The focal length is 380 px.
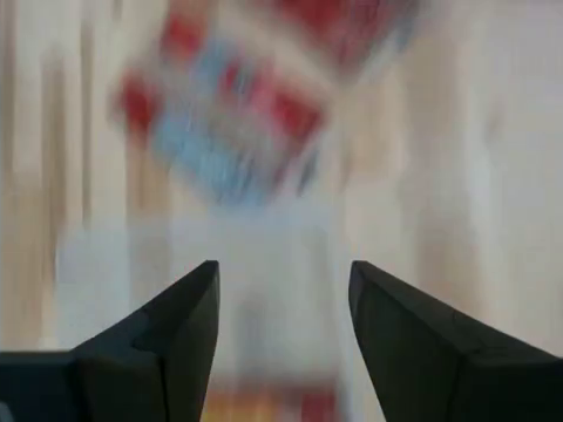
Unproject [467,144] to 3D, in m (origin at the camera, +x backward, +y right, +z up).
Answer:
(-0.247, 0.115, 0.041)

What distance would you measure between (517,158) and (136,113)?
27.2cm

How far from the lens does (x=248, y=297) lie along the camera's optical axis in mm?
282

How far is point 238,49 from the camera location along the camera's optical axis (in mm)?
287

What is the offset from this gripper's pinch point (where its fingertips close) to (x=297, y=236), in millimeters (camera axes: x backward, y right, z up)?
(-172, 11, 0)

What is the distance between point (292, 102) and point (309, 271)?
124 mm

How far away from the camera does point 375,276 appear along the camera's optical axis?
95 millimetres

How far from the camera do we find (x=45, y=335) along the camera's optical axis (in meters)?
0.306

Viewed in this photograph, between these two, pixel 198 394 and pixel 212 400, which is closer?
pixel 198 394

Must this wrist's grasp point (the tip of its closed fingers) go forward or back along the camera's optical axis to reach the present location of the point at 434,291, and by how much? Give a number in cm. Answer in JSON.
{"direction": "forward", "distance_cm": 13.2}

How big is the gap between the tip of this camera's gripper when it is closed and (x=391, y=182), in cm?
16.0

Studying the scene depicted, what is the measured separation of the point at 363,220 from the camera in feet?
0.820

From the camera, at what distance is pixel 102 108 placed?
0.318 m

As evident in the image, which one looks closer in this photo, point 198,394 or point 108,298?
point 198,394

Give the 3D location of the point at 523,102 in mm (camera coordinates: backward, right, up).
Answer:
(-247, 149, 67)

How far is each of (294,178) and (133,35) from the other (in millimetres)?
197

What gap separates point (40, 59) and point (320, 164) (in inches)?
11.20

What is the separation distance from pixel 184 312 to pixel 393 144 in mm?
213

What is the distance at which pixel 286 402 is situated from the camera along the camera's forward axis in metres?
0.269

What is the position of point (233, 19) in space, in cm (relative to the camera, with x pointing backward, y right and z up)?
(-29.7, -3.8, 15.2)

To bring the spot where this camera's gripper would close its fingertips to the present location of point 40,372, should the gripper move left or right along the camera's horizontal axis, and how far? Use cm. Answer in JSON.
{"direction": "left", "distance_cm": 2.2}

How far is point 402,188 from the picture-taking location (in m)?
0.248

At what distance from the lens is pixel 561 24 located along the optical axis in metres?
0.253

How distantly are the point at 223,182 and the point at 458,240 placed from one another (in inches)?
6.43

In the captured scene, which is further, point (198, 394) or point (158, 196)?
point (158, 196)
